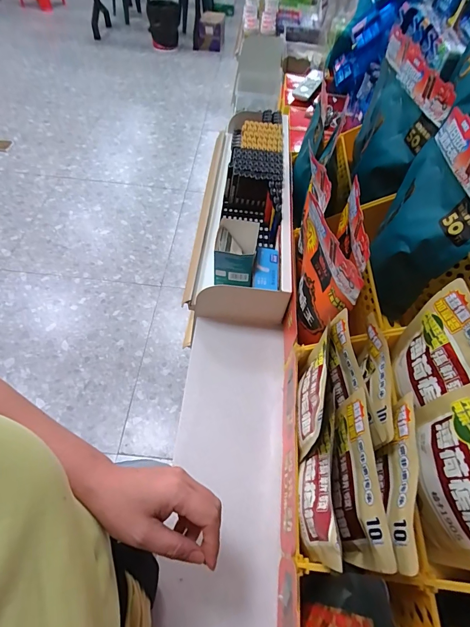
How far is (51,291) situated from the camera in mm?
1602

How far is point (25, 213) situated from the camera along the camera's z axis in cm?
192.7

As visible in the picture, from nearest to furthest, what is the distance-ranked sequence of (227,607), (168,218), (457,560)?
(457,560)
(227,607)
(168,218)

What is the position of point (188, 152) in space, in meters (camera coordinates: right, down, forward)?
(-0.346, -1.190, 2.455)

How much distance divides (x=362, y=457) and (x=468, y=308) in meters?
0.175

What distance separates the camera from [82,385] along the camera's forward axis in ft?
4.386

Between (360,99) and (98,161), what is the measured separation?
1916mm

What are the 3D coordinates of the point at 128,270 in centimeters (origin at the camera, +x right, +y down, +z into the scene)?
(-55.1, -22.1, 172.3)

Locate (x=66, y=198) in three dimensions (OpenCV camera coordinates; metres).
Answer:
(-1.000, -0.681, 1.980)

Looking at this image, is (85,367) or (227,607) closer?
(227,607)

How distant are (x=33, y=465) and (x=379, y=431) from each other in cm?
28.7

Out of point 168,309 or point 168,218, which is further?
point 168,218

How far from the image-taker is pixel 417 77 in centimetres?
50.7

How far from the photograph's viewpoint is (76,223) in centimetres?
194.9

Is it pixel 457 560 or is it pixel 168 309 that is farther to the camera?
pixel 168 309

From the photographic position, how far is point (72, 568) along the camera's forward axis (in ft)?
0.681

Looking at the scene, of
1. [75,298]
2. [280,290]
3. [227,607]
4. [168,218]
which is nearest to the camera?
[227,607]

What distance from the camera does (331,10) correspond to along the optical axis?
1.396m

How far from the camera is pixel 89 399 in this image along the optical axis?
1310 mm

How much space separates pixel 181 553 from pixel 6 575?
158 millimetres

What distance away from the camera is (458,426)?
30.7 cm

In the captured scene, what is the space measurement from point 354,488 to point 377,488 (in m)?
0.028

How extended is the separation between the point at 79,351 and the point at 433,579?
141.8 cm
